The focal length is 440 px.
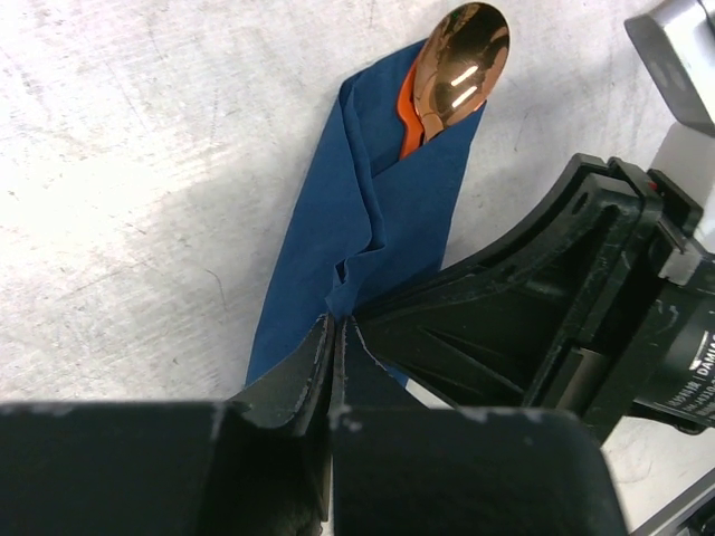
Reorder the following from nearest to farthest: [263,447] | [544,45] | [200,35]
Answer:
1. [263,447]
2. [200,35]
3. [544,45]

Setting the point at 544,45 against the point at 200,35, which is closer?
the point at 200,35

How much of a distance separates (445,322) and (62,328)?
15.6 cm

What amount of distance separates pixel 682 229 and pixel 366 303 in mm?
121

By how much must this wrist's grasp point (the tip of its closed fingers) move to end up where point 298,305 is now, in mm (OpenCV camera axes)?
(-20, -3, 46)

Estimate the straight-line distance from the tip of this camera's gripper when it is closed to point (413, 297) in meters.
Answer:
0.044

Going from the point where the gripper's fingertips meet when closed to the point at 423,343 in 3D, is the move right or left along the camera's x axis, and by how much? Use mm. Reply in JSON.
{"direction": "right", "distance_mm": 33}

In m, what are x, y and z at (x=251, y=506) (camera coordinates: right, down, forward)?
(-0.010, 0.024, 0.044)

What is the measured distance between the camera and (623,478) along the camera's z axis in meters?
0.302

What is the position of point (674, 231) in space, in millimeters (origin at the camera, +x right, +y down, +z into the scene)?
(89, -12, 121)

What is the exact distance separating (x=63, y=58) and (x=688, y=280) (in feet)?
0.728

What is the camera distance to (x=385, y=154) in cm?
21.2

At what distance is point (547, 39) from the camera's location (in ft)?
0.764

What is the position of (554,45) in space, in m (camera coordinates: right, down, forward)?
(0.108, -0.123, 0.235)

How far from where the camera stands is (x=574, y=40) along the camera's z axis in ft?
0.782

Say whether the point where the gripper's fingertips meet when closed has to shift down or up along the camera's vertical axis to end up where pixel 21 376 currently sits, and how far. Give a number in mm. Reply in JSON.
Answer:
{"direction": "down", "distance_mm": 25}

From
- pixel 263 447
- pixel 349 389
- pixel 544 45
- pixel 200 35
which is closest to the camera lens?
pixel 263 447

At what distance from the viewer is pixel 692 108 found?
13.3cm

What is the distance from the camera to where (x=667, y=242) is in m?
0.116

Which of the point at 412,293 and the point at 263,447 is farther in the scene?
the point at 412,293

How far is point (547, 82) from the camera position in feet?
0.775

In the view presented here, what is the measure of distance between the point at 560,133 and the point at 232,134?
0.177 meters

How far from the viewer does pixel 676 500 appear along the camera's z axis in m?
0.325

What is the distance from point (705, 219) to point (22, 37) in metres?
0.236

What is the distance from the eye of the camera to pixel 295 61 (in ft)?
0.634

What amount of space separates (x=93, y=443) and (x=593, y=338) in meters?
0.148

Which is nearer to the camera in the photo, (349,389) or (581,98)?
(349,389)
